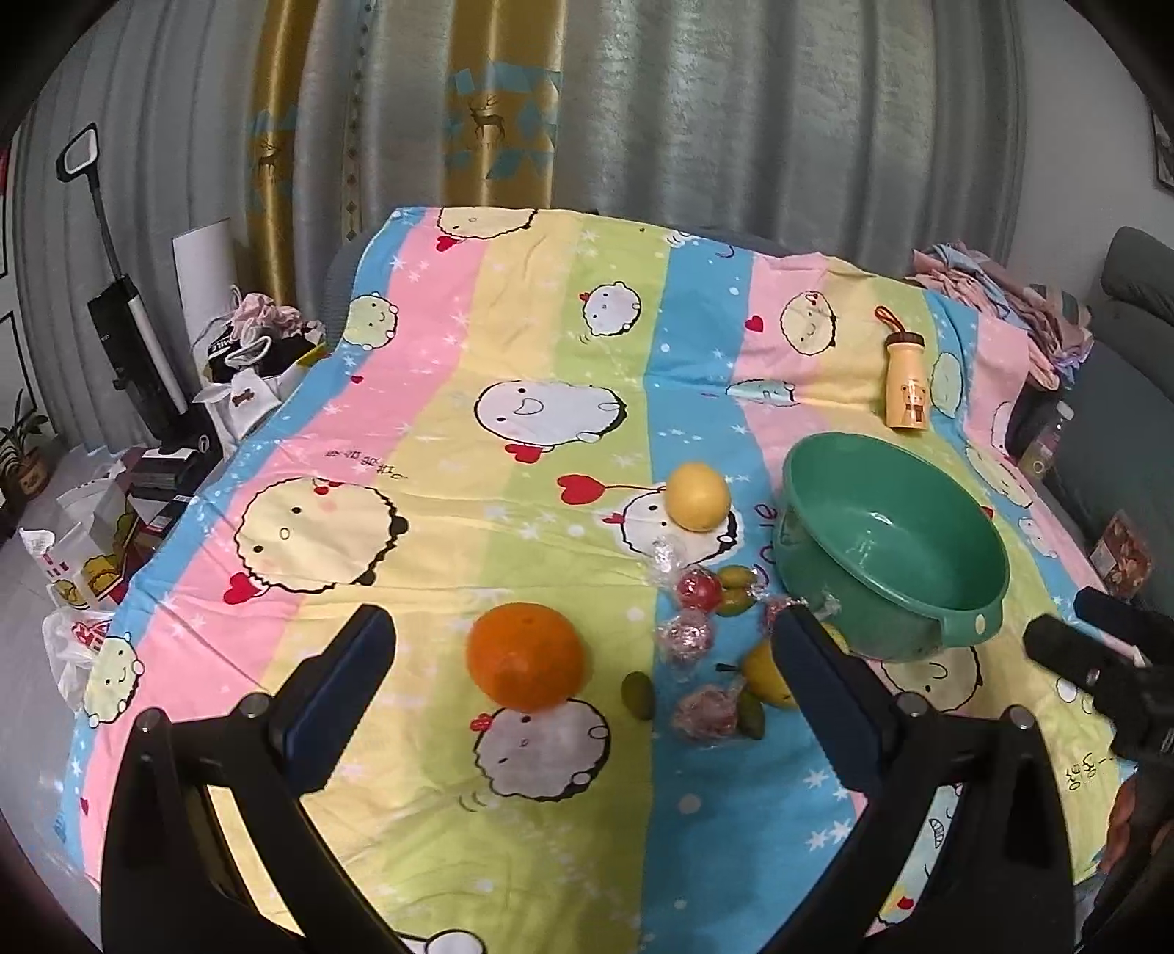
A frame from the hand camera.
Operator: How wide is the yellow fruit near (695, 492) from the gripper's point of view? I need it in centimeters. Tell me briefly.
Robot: The yellow fruit near (695, 492): about 5.1 cm.
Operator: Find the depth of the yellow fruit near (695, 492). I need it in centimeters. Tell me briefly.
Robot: Maybe 34.3 cm.
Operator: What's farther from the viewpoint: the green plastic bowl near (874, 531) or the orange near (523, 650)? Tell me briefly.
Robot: It's the green plastic bowl.
